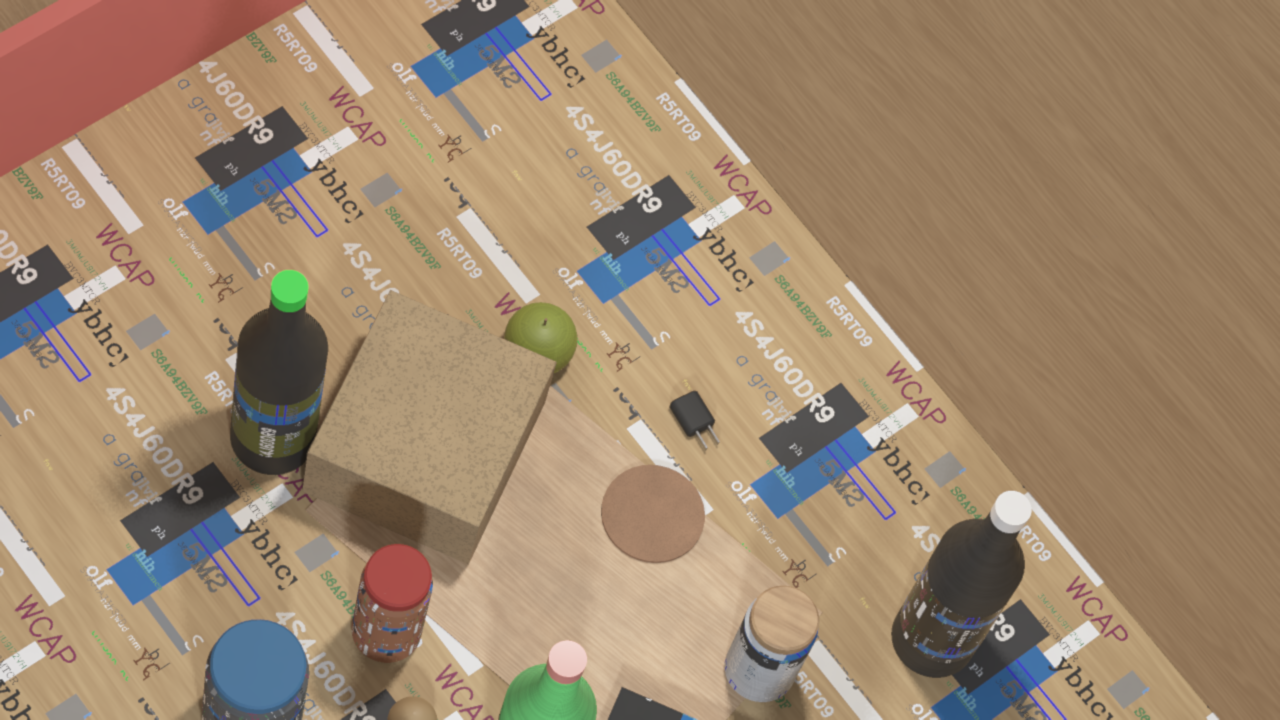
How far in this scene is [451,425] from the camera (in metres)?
3.00

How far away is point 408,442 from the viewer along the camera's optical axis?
2.99m

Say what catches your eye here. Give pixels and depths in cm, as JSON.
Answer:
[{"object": "box", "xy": [428, 426], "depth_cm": 299.8}, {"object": "jar", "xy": [256, 674], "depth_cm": 283.3}]

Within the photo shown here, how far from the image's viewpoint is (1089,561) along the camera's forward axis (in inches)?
162.13

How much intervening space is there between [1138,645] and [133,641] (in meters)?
0.89

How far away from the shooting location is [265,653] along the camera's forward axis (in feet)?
9.32

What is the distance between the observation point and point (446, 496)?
2972 millimetres

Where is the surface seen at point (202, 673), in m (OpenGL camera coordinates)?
(-0.375, -0.269, -2.969)

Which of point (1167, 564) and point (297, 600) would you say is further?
point (1167, 564)

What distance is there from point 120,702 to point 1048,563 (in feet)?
2.74

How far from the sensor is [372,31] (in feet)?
10.69

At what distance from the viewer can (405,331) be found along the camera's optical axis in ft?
9.95

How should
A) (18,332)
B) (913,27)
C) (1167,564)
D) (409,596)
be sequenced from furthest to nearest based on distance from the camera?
(913,27), (1167,564), (18,332), (409,596)

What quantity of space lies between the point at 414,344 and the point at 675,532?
28.8 centimetres

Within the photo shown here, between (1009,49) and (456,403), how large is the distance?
5.218 ft

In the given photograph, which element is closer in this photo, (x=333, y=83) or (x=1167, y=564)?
(x=333, y=83)

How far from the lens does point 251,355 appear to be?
9.449ft

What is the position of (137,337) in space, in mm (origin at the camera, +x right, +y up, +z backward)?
(-448, 20, -3093)
